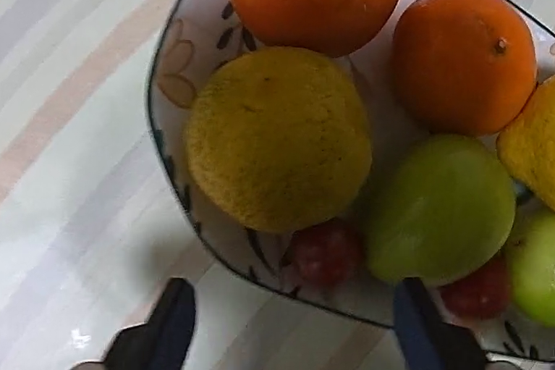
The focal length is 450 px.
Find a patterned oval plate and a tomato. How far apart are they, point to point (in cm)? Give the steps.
Patterned oval plate: pixel (202, 35), depth ≈ 15.3 cm
Tomato: pixel (326, 254), depth ≈ 14.4 cm
Offset across the image ≈ 8.8 cm
Depth offset = 15.3 − 14.4 = 0.9 cm
Total distance = √(offset across the image² + depth offset²) = √(8.8² + 0.9²) = 8.8 cm
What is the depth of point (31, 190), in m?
0.153
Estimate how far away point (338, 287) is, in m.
0.152
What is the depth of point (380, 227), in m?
0.144
